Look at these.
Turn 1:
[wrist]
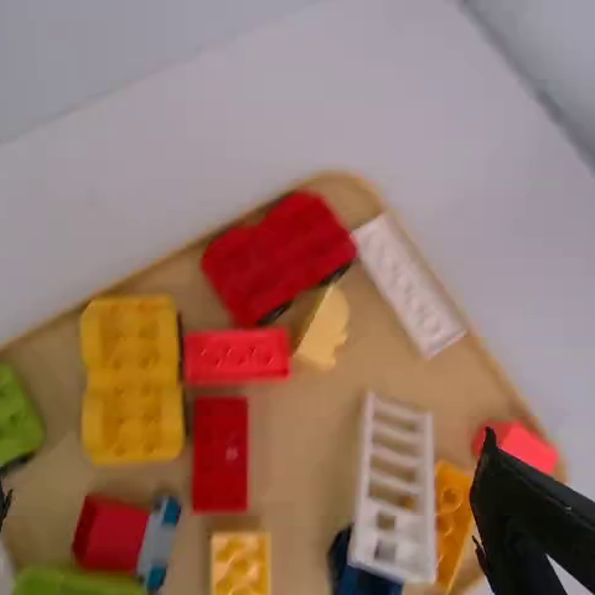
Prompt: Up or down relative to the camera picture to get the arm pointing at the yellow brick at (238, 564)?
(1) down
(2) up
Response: (1)

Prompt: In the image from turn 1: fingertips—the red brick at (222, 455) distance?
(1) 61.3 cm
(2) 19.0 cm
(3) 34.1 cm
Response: (2)

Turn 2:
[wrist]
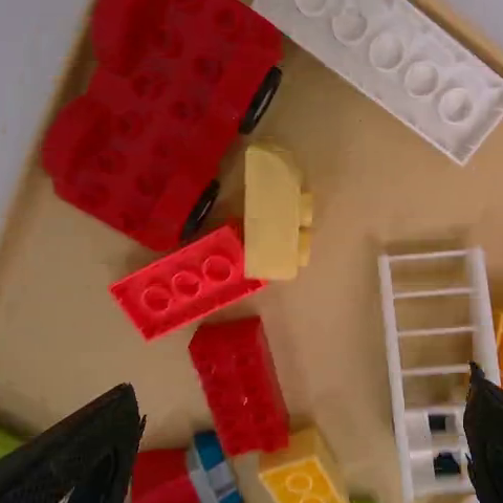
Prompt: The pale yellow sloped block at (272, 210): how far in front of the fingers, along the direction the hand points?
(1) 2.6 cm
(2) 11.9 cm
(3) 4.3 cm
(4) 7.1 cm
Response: (4)

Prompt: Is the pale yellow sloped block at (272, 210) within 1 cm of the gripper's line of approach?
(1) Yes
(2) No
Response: (2)

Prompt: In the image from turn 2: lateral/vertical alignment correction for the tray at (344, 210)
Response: right: 1.9 cm / up: 1.1 cm

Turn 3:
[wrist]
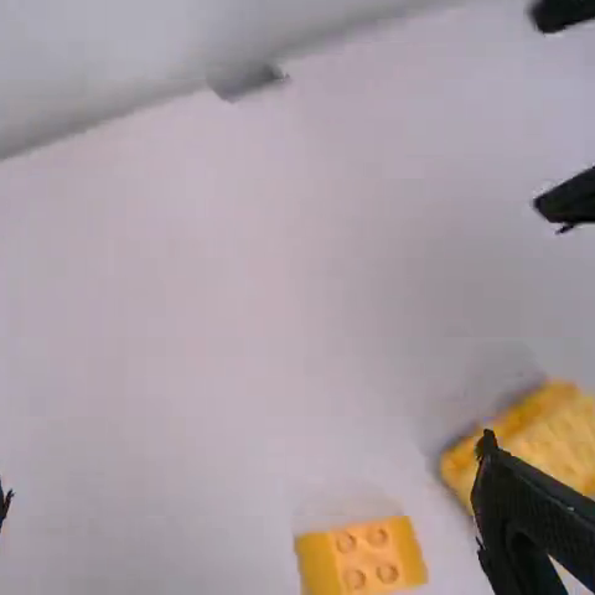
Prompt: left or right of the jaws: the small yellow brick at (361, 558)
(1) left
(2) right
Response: (2)

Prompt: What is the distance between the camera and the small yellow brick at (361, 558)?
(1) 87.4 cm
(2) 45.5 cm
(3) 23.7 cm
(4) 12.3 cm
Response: (3)

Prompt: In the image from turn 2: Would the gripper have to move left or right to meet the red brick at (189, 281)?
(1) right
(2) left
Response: (2)

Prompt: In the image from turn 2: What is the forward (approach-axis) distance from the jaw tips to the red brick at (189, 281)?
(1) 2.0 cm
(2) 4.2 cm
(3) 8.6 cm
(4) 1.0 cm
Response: (3)

